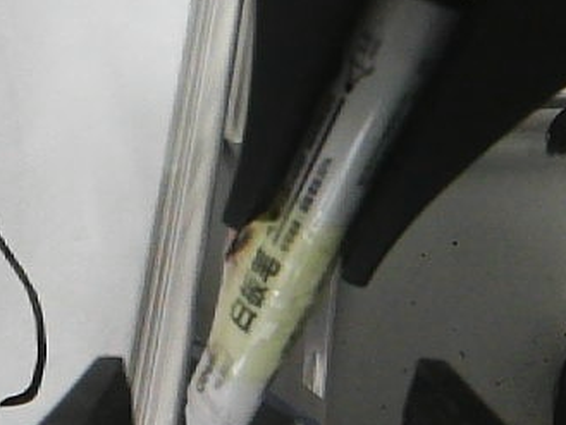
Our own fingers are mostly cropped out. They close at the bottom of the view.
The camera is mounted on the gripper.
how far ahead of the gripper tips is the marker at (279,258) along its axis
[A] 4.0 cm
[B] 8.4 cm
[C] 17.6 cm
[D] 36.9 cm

A

